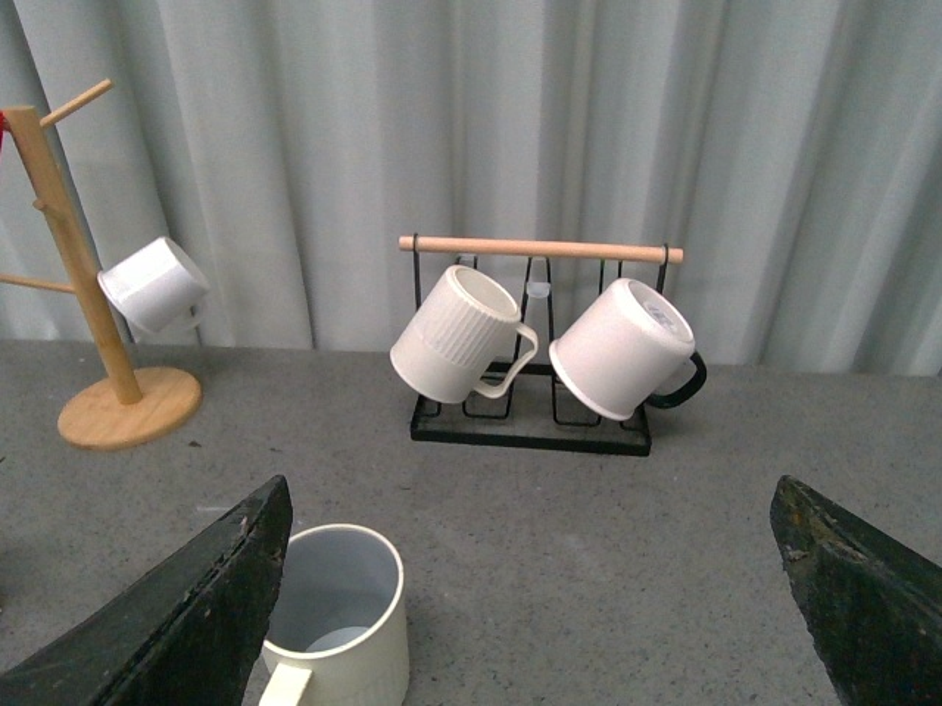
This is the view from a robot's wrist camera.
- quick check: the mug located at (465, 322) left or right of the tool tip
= left
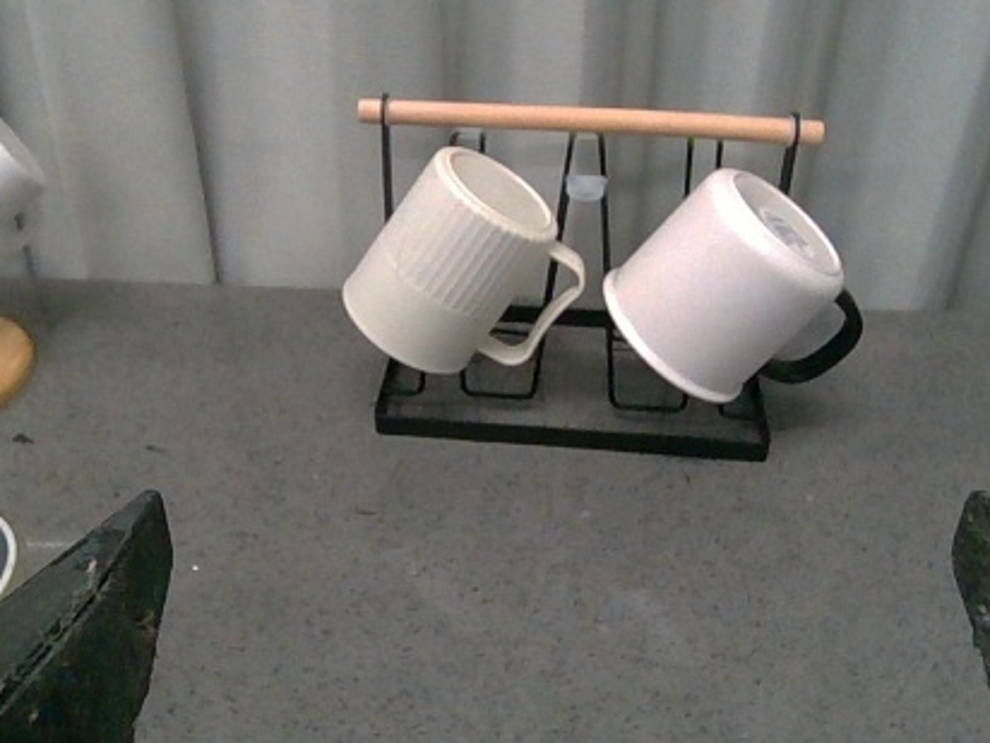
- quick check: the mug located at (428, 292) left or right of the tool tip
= left
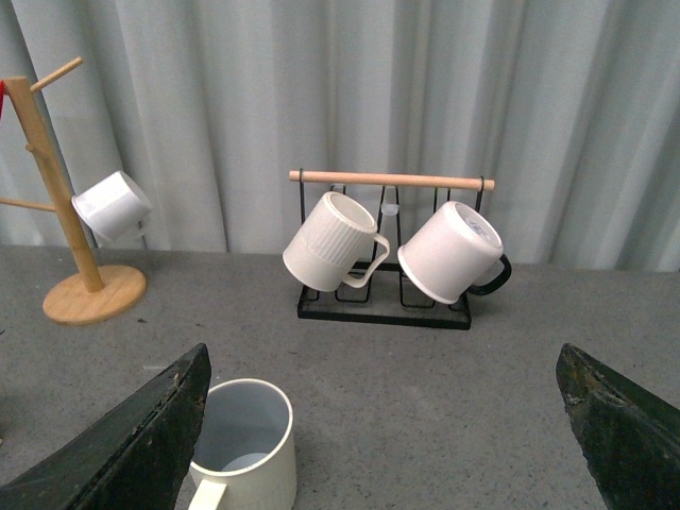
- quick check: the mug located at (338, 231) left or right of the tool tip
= left
